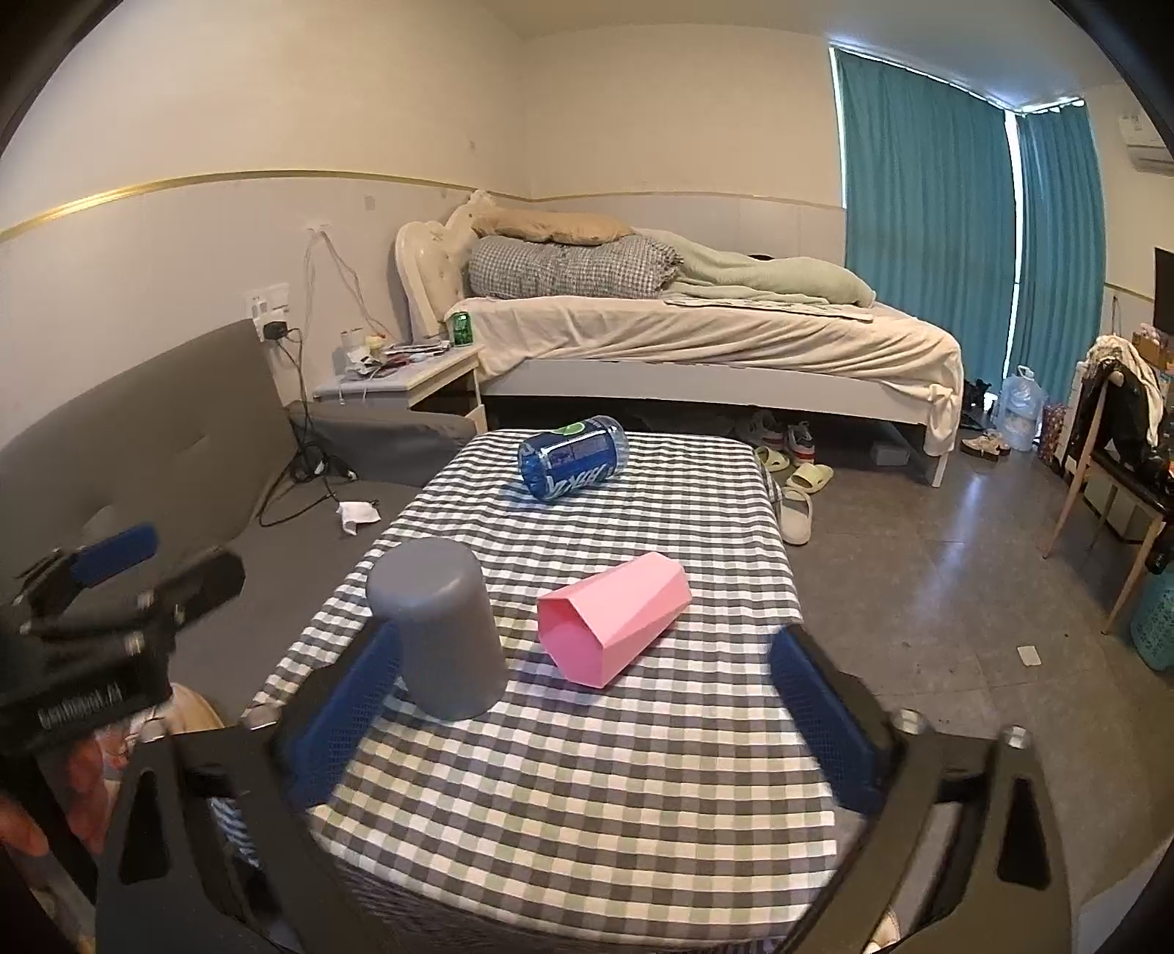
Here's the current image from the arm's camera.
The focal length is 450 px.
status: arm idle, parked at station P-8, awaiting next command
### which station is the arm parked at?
The arm is parked at station P-8.

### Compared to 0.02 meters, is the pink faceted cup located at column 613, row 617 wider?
yes

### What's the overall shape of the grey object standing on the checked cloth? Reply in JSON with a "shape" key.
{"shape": "cylinder"}

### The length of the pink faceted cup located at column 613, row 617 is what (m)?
0.106 meters

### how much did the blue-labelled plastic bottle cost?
Can't tell from the photo

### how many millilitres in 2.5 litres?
2500 millilitres

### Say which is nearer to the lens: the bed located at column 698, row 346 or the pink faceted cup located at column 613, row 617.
the pink faceted cup

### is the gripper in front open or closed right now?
The gripper is open.

